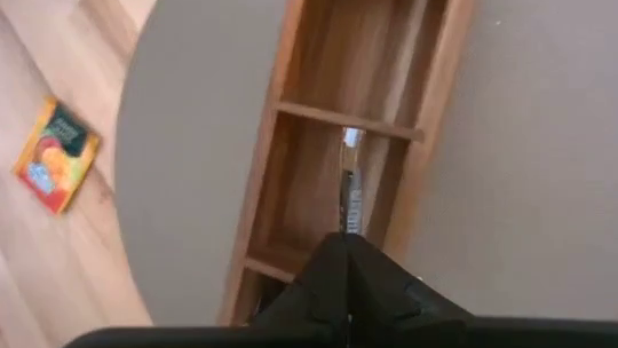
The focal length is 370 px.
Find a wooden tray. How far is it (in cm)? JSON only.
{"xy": [373, 34], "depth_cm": 19.5}
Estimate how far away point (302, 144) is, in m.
0.201
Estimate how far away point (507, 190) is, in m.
0.185
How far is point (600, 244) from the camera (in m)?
0.172
